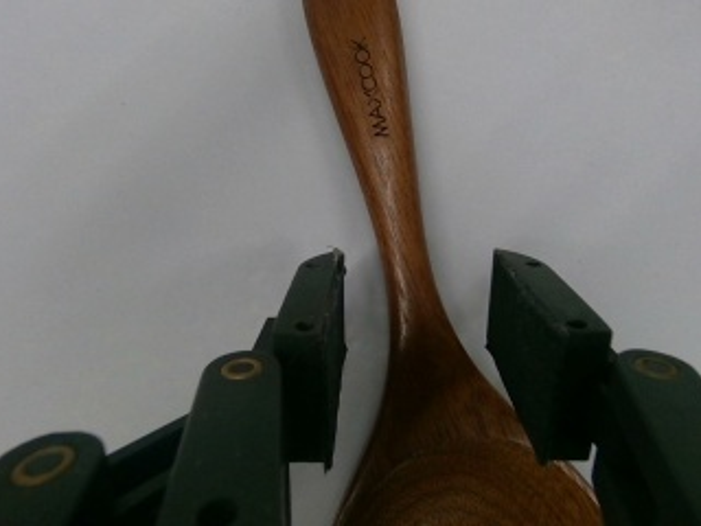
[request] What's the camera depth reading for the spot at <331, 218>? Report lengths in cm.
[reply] 12.6 cm
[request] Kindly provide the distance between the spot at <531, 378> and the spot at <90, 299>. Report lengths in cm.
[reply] 11.1 cm
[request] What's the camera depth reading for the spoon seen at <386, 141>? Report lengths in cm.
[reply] 11.7 cm
